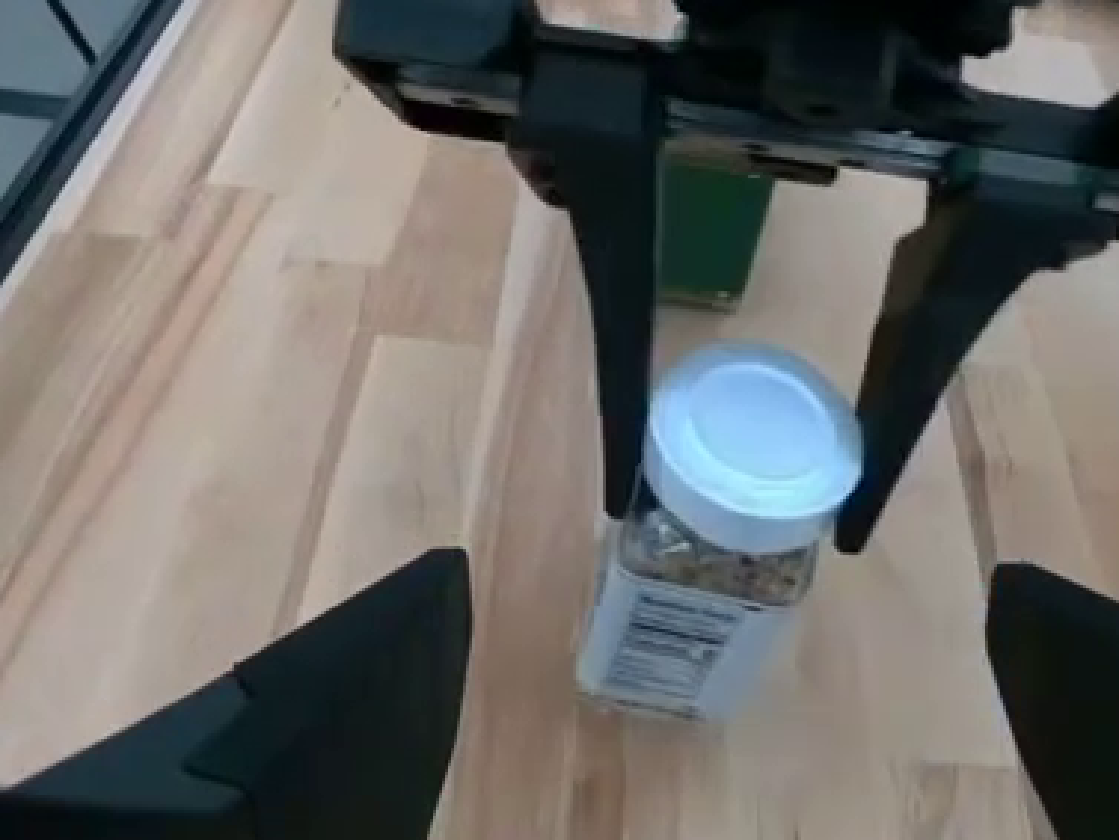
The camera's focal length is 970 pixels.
To grasp the white-lidded jar, the gripper must open about 4.0 cm.
In camera coordinates, the white-lidded jar has a depth of 18.8 cm.
